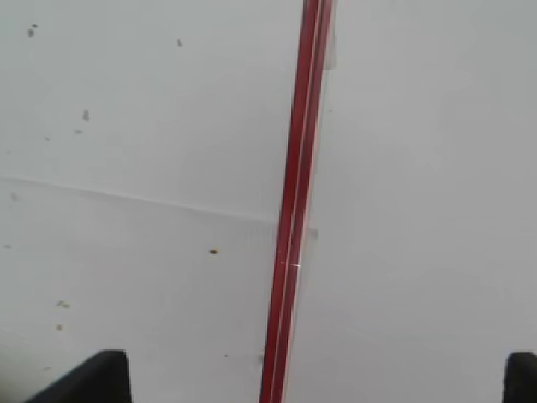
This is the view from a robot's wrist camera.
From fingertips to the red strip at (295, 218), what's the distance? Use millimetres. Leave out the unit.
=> 117
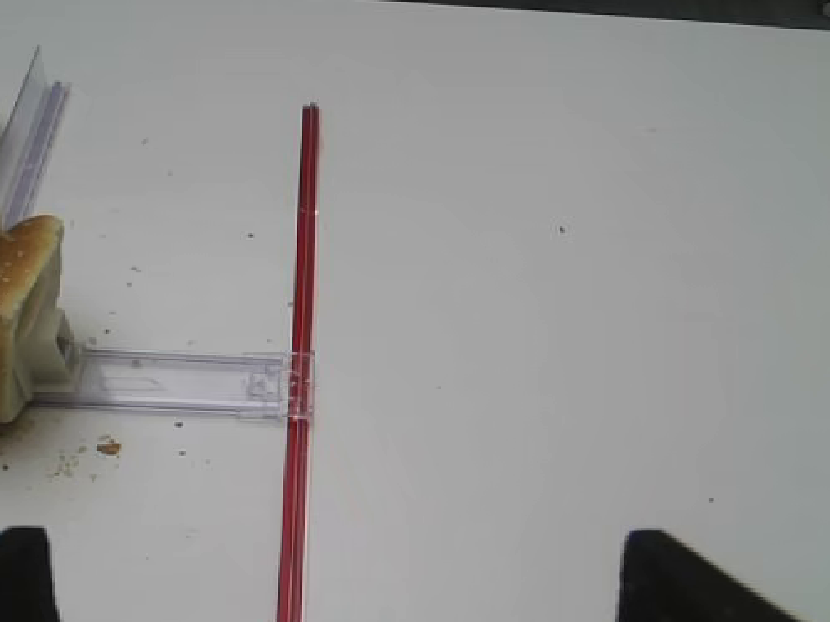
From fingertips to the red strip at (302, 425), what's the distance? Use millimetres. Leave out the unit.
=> 276
